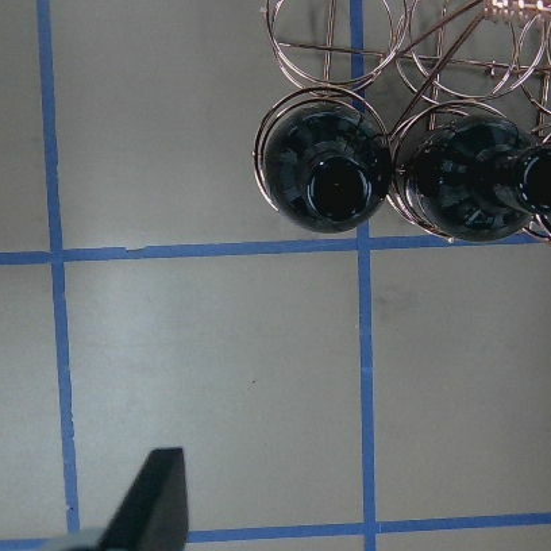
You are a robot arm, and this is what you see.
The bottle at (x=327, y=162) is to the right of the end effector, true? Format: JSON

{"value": false}

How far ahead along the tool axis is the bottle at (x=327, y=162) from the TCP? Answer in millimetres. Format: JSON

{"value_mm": 89}

